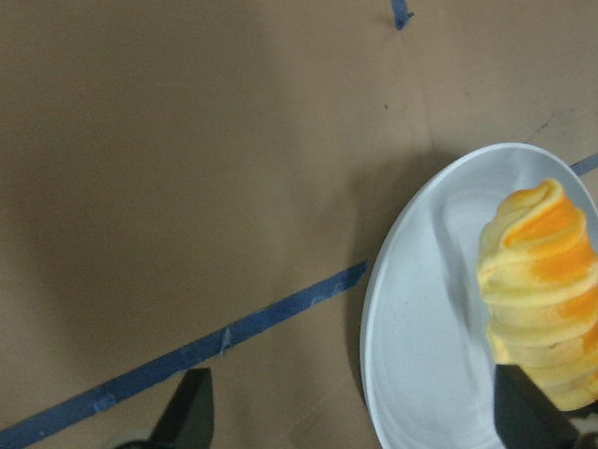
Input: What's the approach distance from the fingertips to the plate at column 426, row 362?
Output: 9.3cm in the pointing direction.
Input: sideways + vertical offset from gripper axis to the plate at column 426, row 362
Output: Move 5.0cm to the right and 3.7cm down.
